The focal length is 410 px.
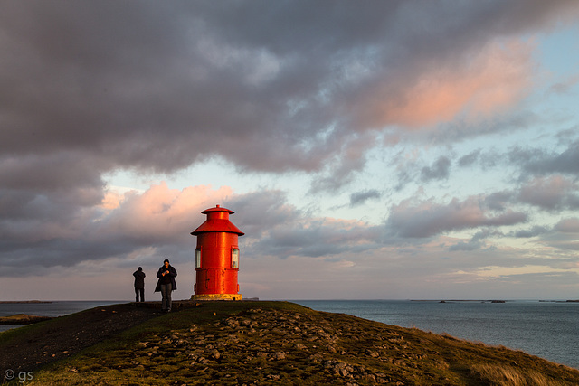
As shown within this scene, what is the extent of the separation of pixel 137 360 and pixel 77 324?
9620 millimetres

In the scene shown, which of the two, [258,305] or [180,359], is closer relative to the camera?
[180,359]

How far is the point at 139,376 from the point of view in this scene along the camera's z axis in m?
11.1

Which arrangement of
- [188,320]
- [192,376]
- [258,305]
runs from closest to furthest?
[192,376] → [188,320] → [258,305]

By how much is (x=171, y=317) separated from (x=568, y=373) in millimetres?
18401

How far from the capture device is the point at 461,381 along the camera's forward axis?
45.1 feet

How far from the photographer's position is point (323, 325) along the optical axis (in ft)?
61.7

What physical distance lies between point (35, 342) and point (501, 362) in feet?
68.1

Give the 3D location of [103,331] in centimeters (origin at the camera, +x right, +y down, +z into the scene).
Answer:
(-805, 600, 1792)

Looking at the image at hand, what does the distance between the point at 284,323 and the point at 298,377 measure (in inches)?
253

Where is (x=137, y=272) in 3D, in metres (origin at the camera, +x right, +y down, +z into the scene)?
(-9.71, 5.10, 26.50)

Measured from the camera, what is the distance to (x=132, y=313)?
71.6ft

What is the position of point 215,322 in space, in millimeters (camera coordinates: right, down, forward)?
(-3163, 5550, 17750)

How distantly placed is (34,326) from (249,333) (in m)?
13.1

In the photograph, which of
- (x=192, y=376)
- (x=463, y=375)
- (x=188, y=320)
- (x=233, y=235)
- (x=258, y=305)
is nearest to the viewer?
(x=192, y=376)

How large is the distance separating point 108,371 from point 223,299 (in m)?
17.2

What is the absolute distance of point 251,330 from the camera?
53.9ft

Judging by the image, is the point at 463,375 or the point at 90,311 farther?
the point at 90,311

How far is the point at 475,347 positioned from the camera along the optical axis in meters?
22.4

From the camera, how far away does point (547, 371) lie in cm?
1883

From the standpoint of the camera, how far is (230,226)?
1187 inches

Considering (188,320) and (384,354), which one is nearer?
(384,354)

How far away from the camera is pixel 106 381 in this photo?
1048cm
